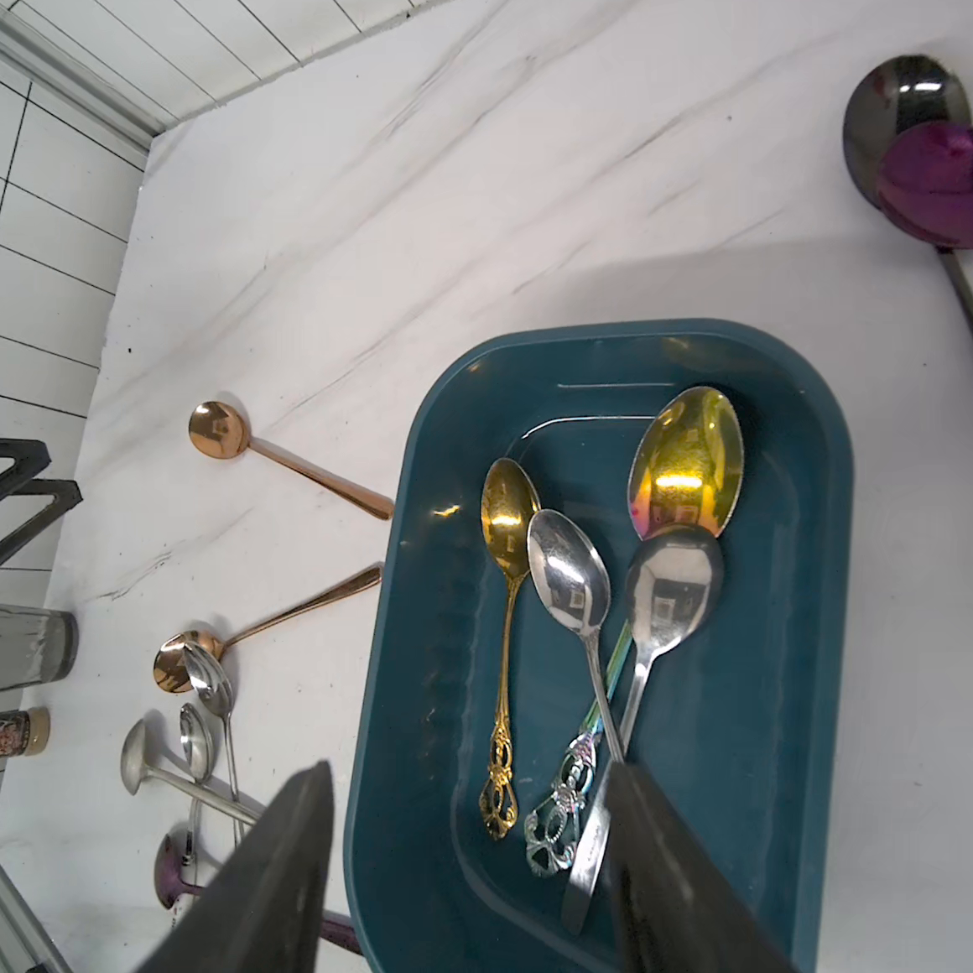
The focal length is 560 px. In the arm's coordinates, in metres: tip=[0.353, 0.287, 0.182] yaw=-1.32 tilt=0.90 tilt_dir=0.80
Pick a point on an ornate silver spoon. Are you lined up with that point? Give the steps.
Ornate silver spoon: at (569, 576)
Going straight down, the gripper lands at: (689, 710)
Gap right in the picture ≈ -0.042 m
Gap up in the picture ≈ 0.050 m
Picture right, in the arm's axes = (cos(yaw), sin(yaw)) = (cos(-1.32), sin(-1.32)) = (0.248, -0.969)
Picture up, in the arm's axes = (-sin(yaw), cos(yaw)) = (0.969, 0.248)
Move = gap right * picture right + gap up * picture up = -0.042 * (0.248, -0.969) + 0.050 * (0.969, 0.248) = (0.038, 0.053) m
Target = tip + move = (0.353, 0.287) + (0.038, 0.053) = (0.391, 0.340) m
Length of the move = sqrt(0.038^2 + 0.053^2) = 0.065 m
Lined up (within 0.02 m)? 0.065 >= 0.02, so no
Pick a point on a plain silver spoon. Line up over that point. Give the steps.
Plain silver spoon: at (673, 584)
Going straight down, the gripper lands at: (689, 710)
Gap right in the picture ≈ 0.001 m
Gap up in the picture ≈ 0.045 m
Picture right, in the arm's axes = (cos(yaw), sin(yaw)) = (cos(-1.32), sin(-1.32)) = (0.248, -0.969)
Picture up, in the arm's axes = (-sin(yaw), cos(yaw)) = (0.969, 0.248)
Move = gap right * picture right + gap up * picture up = 0.001 * (0.248, -0.969) + 0.045 * (0.969, 0.248) = (0.044, 0.010) m
Target = tip + move = (0.353, 0.287) + (0.044, 0.010) = (0.397, 0.297) m
Length of the move = sqrt(0.044^2 + 0.010^2) = 0.045 m
Lined up to begin with (within 0.02 m)? 0.045 >= 0.02, so no
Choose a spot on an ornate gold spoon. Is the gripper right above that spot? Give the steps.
Ornate gold spoon: at (509, 514)
Going straight down, the gripper lands at: (689, 710)
Gap right in the picture ≈ -0.068 m
Gap up in the picture ≈ 0.078 m
Picture right, in the arm's axes = (cos(yaw), sin(yaw)) = (cos(-1.32), sin(-1.32)) = (0.248, -0.969)
Picture up, in the arm's axes = (-sin(yaw), cos(yaw)) = (0.969, 0.248)
Move = gap right * picture right + gap up * picture up = -0.068 * (0.248, -0.969) + 0.078 * (0.969, 0.248) = (0.059, 0.085) m
Target = tip + move = (0.353, 0.287) + (0.059, 0.085) = (0.412, 0.372) m
Length of the move = sqrt(0.059^2 + 0.085^2) = 0.103 m
Lined up (within 0.02 m)? 0.103 >= 0.02, so no
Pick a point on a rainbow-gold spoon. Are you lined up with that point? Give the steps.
Rainbow-gold spoon: at (686, 462)
Going straight down, the gripper lands at: (689, 710)
Gap right in the picture ≈ 0.015 m
Gap up in the picture ≈ 0.086 m
Picture right, in the arm's axes = (cos(yaw), sin(yaw)) = (cos(-1.32), sin(-1.32)) = (0.248, -0.969)
Picture up, in the arm's axes = (-sin(yaw), cos(yaw)) = (0.969, 0.248)
Move = gap right * picture right + gap up * picture up = 0.015 * (0.248, -0.969) + 0.086 * (0.969, 0.248) = (0.087, 0.007) m
Target = tip + move = (0.353, 0.287) + (0.087, 0.007) = (0.440, 0.294) m
Length of the move = sqrt(0.087^2 + 0.007^2) = 0.087 m
Lined up (within 0.02 m)? 0.087 >= 0.02, so no
